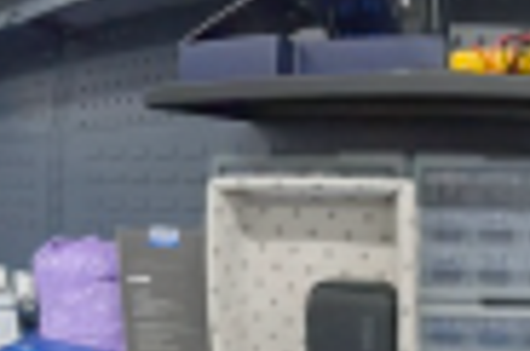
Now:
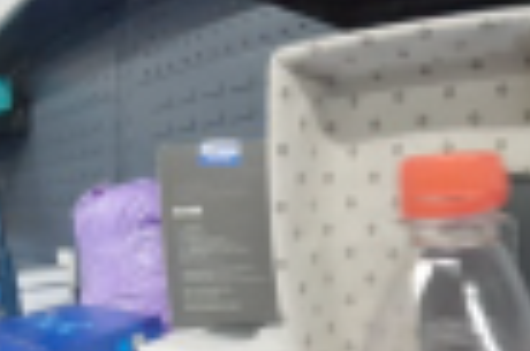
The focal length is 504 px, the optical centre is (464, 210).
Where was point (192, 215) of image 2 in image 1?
[143, 282]
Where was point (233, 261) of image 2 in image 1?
[173, 317]
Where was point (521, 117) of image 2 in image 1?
[379, 238]
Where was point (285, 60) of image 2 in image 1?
[218, 187]
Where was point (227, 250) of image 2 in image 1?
[169, 308]
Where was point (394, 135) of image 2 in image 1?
[292, 240]
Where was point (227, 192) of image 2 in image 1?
[169, 267]
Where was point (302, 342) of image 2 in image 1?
out of view
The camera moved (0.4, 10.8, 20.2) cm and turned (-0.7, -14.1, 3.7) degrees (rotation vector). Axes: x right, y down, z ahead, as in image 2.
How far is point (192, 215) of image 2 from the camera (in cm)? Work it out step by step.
Match in image 1: (143, 282)
Lens distortion: too large to triangulate
Depth ≈ 46.0 cm
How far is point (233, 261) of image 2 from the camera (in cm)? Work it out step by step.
Match in image 1: (173, 317)
Lens distortion: too large to triangulate
Depth ≈ 46.8 cm
